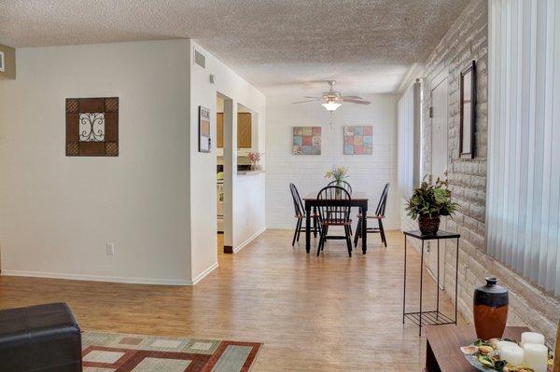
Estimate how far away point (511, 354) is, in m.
1.57
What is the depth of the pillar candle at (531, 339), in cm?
167.0
